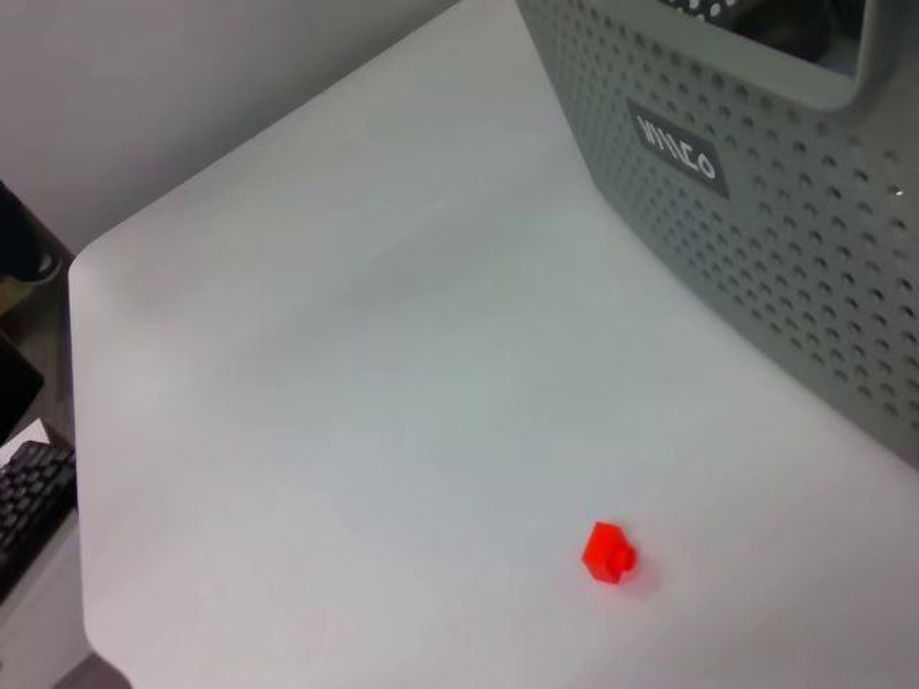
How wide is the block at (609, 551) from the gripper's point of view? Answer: I'd estimate 1.8 cm.
